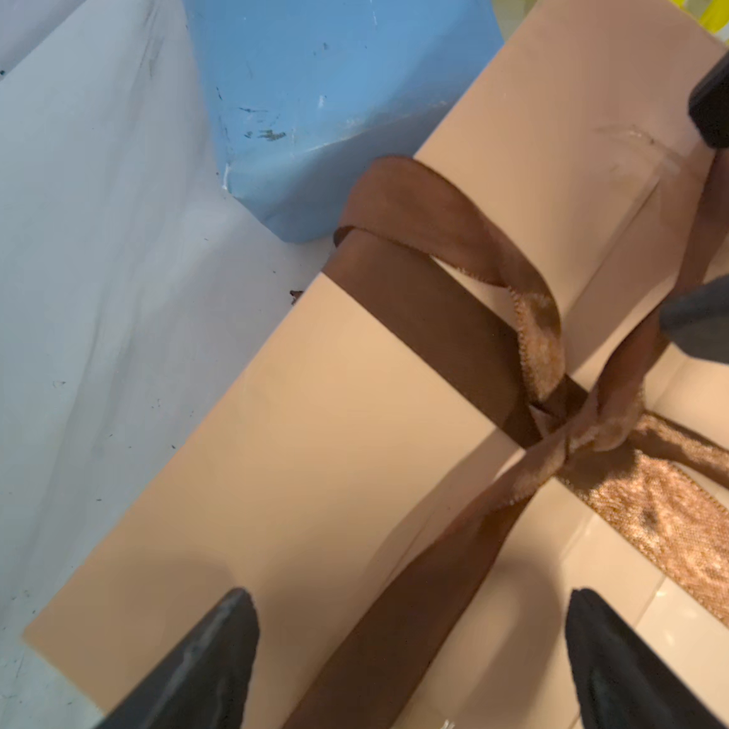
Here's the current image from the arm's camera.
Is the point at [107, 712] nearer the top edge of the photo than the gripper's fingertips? no
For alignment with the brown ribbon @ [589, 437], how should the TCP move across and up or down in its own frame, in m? 0.039 metres to the right, then 0.032 metres up
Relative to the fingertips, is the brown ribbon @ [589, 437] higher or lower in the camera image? higher
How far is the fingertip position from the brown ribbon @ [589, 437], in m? 0.054 metres
